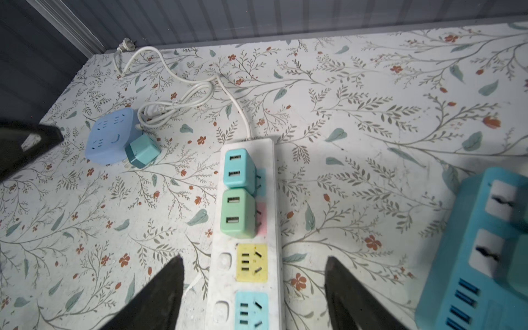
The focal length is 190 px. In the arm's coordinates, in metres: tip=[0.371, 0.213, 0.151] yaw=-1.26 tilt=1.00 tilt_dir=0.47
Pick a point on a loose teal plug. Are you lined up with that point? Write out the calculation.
Loose teal plug: at (142, 151)
Spot straight below the gripper: (278, 268)
Error right in the picture ≈ -0.217 m
Error up in the picture ≈ 0.164 m
Picture right, in the arm's axes = (cos(yaw), sin(yaw)) = (cos(-1.26), sin(-1.26)) = (0.306, -0.952)
Picture up, in the arm's axes = (-sin(yaw), cos(yaw)) = (0.952, 0.306)
Move = error right × picture right + error up × picture up = -0.217 × (0.306, -0.952) + 0.164 × (0.952, 0.306) = (0.090, 0.257) m
New position = tip + move = (0.371, 0.213) + (0.090, 0.257) = (0.461, 0.470) m
Distance to move = √(0.090² + 0.257²) = 0.272 m
Lined up (within 0.02 m)? 0.272 ≥ 0.02, so no
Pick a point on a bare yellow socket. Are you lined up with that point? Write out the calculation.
Bare yellow socket: at (251, 263)
Spot straight below the gripper: (278, 268)
Error right in the picture ≈ -0.029 m
Error up in the picture ≈ 0.005 m
Picture right, in the arm's axes = (cos(yaw), sin(yaw)) = (cos(-1.26), sin(-1.26)) = (0.306, -0.952)
Picture up, in the arm's axes = (-sin(yaw), cos(yaw)) = (0.952, 0.306)
Move = error right × picture right + error up × picture up = -0.029 × (0.306, -0.952) + 0.005 × (0.952, 0.306) = (-0.004, 0.029) m
New position = tip + move = (0.371, 0.213) + (-0.004, 0.029) = (0.367, 0.242) m
Distance to move = √((-0.004)² + 0.029²) = 0.029 m
Lined up (within 0.02 m)? 0.029 ≥ 0.02, so no
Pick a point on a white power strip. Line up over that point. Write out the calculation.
White power strip: at (271, 176)
Spot straight below the gripper: (278, 268)
Error right in the picture ≈ -0.001 m
Error up in the picture ≈ 0.094 m
Picture right, in the arm's axes = (cos(yaw), sin(yaw)) = (cos(-1.26), sin(-1.26)) = (0.306, -0.952)
Picture up, in the arm's axes = (-sin(yaw), cos(yaw)) = (0.952, 0.306)
Move = error right × picture right + error up × picture up = -0.001 × (0.306, -0.952) + 0.094 × (0.952, 0.306) = (0.089, 0.030) m
New position = tip + move = (0.371, 0.213) + (0.089, 0.030) = (0.460, 0.243) m
Distance to move = √(0.089² + 0.030²) = 0.094 m
Already lined up (within 0.02 m)? 0.094 ≥ 0.02, so no
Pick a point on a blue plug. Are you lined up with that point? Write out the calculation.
Blue plug: at (238, 168)
Spot straight below the gripper: (278, 268)
Error right in the picture ≈ -0.029 m
Error up in the picture ≈ 0.086 m
Picture right, in the arm's axes = (cos(yaw), sin(yaw)) = (cos(-1.26), sin(-1.26)) = (0.306, -0.952)
Picture up, in the arm's axes = (-sin(yaw), cos(yaw)) = (0.952, 0.306)
Move = error right × picture right + error up × picture up = -0.029 × (0.306, -0.952) + 0.086 × (0.952, 0.306) = (0.073, 0.054) m
New position = tip + move = (0.371, 0.213) + (0.073, 0.054) = (0.444, 0.267) m
Distance to move = √(0.073² + 0.054²) = 0.091 m
Lined up (within 0.02 m)? 0.091 ≥ 0.02, so no
